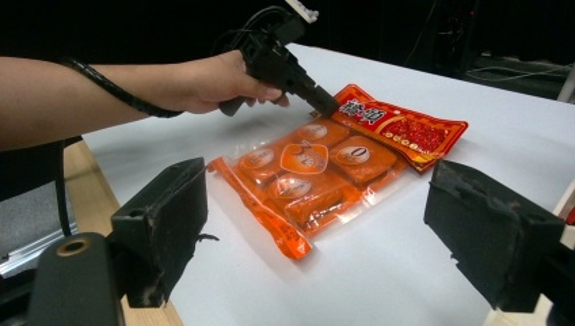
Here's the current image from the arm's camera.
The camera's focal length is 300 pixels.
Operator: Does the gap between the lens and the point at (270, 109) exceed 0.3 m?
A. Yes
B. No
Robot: A.
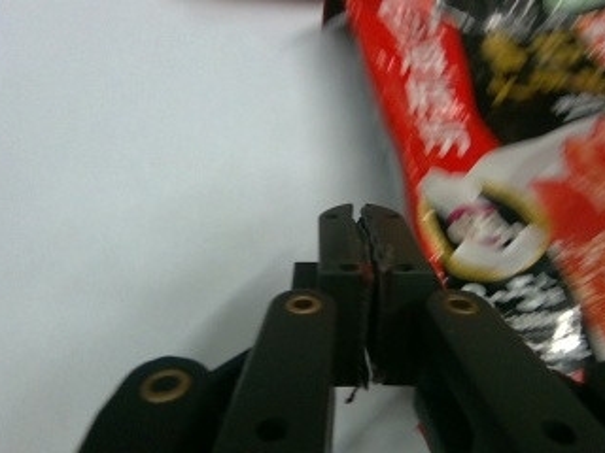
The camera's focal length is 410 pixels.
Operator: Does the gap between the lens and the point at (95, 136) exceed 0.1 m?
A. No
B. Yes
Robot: B.
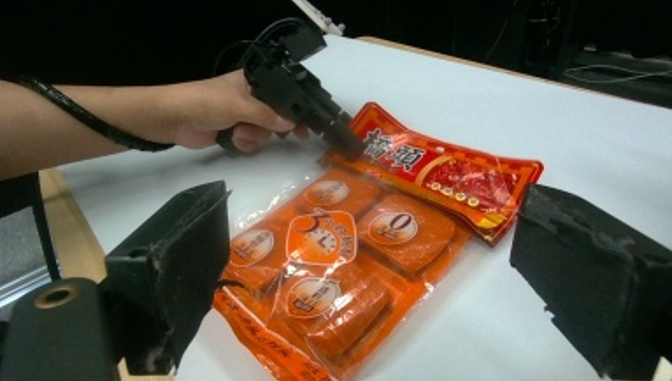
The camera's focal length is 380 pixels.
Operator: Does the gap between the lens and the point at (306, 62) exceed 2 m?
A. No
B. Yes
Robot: A.
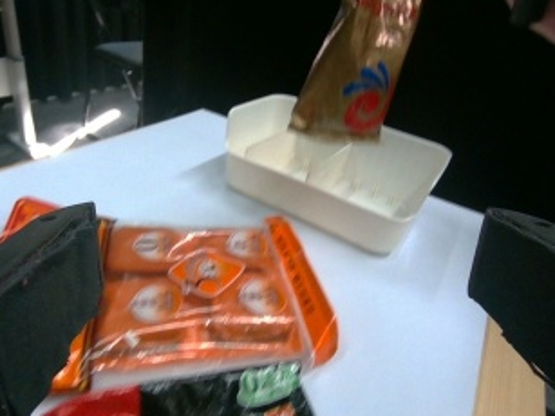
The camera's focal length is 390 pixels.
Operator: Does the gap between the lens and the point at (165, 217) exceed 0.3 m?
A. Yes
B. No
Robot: A.
